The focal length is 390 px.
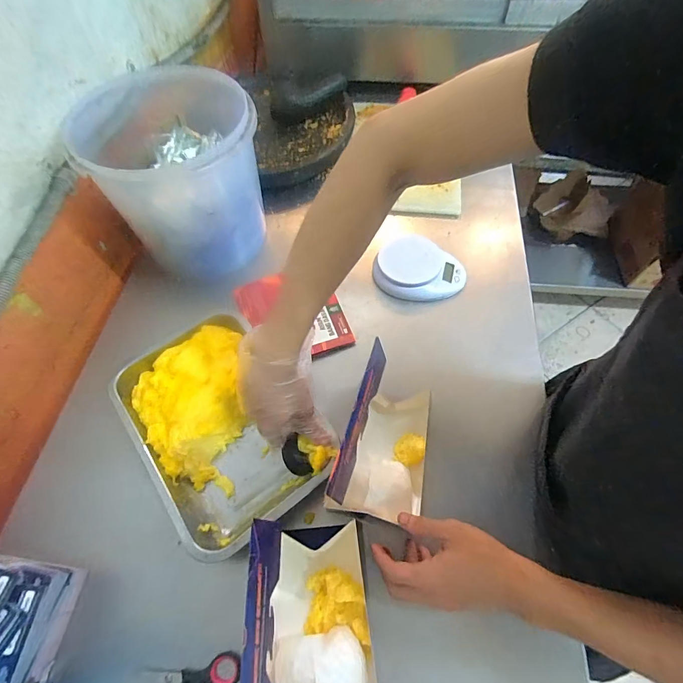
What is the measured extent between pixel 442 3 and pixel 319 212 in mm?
774

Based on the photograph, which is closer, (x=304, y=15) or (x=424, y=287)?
(x=424, y=287)

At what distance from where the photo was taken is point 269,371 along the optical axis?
40.8 centimetres

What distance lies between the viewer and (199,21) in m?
0.825

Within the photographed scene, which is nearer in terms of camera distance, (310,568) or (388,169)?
(388,169)

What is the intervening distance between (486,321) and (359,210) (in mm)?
362

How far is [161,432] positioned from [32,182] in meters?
0.376

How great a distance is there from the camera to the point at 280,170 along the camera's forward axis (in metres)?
0.741

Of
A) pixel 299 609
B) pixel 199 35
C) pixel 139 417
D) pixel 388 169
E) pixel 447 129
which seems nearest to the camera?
pixel 447 129

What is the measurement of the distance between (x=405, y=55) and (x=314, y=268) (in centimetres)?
77.1

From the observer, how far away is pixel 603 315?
63.10 inches

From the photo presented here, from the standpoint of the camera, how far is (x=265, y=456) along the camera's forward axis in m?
0.528

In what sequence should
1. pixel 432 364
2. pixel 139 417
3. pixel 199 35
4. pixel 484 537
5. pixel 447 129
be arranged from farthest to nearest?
pixel 199 35, pixel 432 364, pixel 139 417, pixel 484 537, pixel 447 129

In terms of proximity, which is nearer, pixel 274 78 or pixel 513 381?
pixel 513 381

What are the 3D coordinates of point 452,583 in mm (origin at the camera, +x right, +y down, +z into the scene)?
(106, 230, 368)

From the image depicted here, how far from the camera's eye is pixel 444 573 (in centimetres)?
37.2

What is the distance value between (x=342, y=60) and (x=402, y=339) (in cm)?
67.1

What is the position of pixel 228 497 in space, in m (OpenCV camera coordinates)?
(-0.146, 0.202, 0.501)

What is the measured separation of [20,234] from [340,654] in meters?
0.632

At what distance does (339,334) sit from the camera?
24.07 inches

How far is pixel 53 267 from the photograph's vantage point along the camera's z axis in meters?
0.569

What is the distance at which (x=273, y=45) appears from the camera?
84.1 centimetres

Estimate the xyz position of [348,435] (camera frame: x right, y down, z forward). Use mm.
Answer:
(7, 93, 386)
